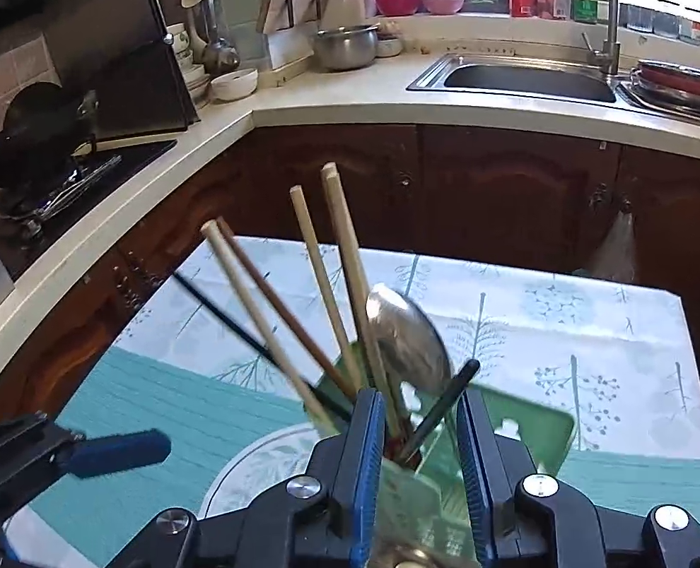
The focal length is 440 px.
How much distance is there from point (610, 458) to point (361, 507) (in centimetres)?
34.9

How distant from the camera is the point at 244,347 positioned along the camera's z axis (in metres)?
0.488

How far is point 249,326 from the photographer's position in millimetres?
514

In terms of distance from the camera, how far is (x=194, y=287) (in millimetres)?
588

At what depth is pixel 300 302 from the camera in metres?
0.539

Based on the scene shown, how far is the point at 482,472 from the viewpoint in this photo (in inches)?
3.25

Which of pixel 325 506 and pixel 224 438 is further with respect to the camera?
pixel 224 438

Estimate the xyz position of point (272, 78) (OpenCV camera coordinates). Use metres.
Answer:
(-0.241, -0.601, 1.173)

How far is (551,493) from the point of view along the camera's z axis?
7.0 cm

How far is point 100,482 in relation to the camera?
0.362 meters

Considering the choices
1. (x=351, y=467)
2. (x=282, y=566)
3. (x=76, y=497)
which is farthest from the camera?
(x=76, y=497)

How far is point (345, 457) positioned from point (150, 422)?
40.5cm

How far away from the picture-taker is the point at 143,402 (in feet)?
1.445

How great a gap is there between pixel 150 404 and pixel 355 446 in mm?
420

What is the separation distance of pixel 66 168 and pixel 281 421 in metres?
0.891

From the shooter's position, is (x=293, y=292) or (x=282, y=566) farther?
(x=293, y=292)

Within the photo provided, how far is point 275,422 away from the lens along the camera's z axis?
403mm

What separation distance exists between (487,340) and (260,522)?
0.411m

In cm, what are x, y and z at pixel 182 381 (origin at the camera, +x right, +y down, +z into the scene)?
(-19.0, 10.6, 45.9)

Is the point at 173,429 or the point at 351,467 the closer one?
the point at 351,467

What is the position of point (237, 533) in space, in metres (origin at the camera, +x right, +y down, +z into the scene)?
(-0.022, 0.046, 0.070)

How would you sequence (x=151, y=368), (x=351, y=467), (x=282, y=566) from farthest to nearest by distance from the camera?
(x=151, y=368), (x=351, y=467), (x=282, y=566)

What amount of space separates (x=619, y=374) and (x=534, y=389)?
99 mm
